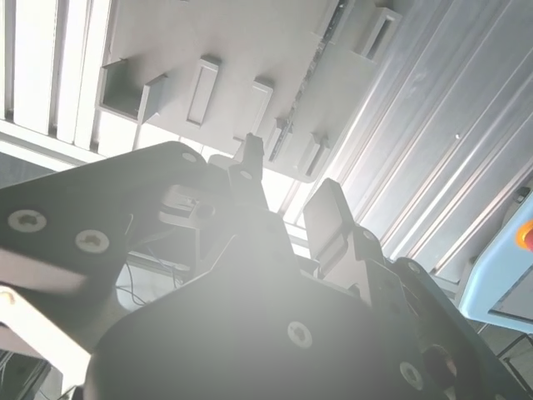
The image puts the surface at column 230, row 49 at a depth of 265 millimeters.
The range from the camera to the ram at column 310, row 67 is 261 millimeters.
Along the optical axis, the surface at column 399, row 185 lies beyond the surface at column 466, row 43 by 66 millimeters.
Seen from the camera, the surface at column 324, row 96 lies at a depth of 282 millimeters.
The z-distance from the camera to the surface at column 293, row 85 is 278 millimeters.
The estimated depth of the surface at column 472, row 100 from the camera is 284 millimeters.
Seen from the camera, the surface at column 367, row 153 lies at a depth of 312 millimeters.
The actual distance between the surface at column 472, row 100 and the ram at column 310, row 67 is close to 148 millimeters.
